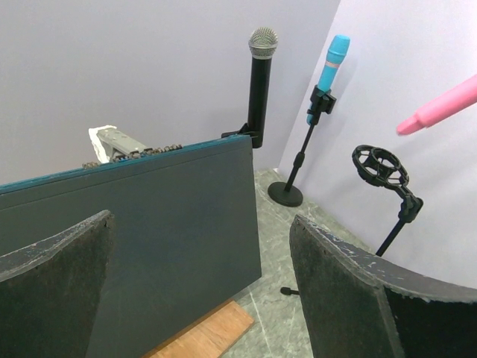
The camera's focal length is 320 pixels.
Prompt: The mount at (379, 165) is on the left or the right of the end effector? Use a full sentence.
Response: With respect to the fingers, the mount at (379, 165) is located on the right.

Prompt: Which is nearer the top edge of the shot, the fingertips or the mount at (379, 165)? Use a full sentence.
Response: The mount at (379, 165) is nearer the top of the shot than the fingertips.

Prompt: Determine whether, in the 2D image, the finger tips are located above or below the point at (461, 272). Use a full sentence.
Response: In the 2D image, the finger tips are above the point at (461, 272).

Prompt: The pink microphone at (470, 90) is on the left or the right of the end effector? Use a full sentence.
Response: With respect to the fingers, the pink microphone at (470, 90) is located on the right.

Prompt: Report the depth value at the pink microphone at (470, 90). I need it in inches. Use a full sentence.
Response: The distance from the camera to the pink microphone at (470, 90) comes out to 16.0 in.

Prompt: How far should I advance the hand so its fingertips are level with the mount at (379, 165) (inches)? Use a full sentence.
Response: The along-axis distance from the fingertips to the mount at (379, 165) works out to 10.2 in.

